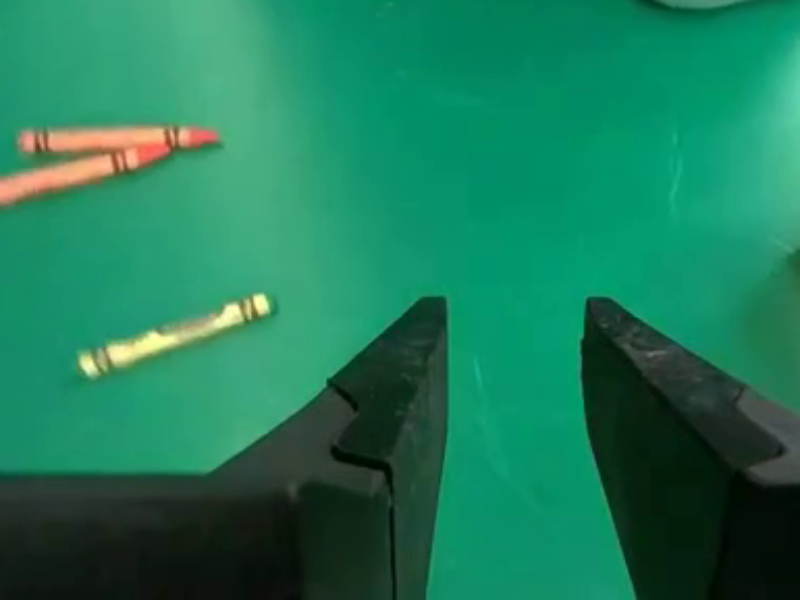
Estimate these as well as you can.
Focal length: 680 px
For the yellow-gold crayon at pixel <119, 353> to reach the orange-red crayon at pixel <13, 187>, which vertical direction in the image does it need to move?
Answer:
Up
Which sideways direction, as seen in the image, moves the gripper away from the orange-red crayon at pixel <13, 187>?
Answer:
Right
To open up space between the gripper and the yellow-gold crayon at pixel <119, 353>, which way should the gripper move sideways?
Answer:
Right
